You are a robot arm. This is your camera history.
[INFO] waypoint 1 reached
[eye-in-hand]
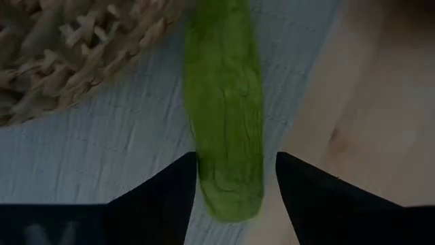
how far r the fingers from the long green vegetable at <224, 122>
Around 21 mm
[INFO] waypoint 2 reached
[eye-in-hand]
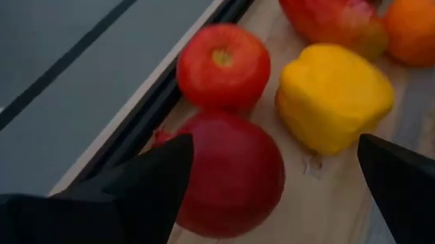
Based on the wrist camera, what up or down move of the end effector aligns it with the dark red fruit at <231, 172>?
Down 19 mm
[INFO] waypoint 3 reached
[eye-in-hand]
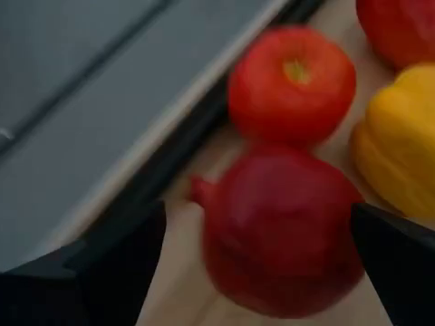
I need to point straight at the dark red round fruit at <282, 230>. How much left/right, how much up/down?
Right 7 mm and down 3 mm
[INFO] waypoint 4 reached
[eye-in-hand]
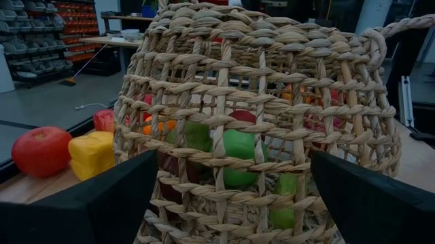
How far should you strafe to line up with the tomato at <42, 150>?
Left 270 mm
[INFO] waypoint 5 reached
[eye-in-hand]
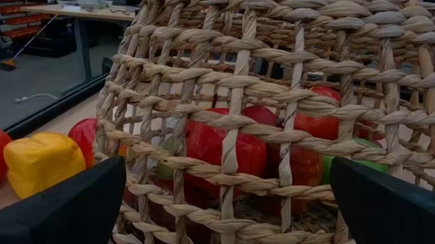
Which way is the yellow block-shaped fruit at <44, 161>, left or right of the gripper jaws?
Left
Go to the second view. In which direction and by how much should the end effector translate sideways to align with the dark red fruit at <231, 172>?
Left 23 mm
